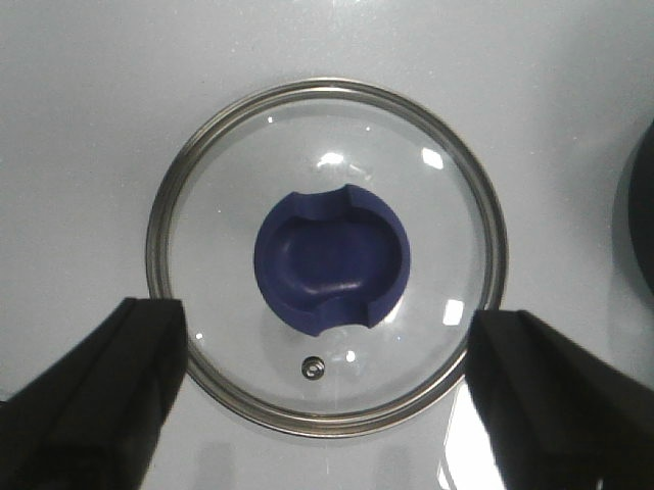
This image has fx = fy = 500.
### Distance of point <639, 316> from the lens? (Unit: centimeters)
about 25.3 centimeters

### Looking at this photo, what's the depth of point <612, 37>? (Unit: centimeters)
about 26.0 centimeters

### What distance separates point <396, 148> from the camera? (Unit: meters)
about 0.254 meters

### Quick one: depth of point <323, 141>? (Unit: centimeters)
about 25.4 centimeters

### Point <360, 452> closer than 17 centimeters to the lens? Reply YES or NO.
NO

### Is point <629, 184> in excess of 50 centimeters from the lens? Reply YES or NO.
NO

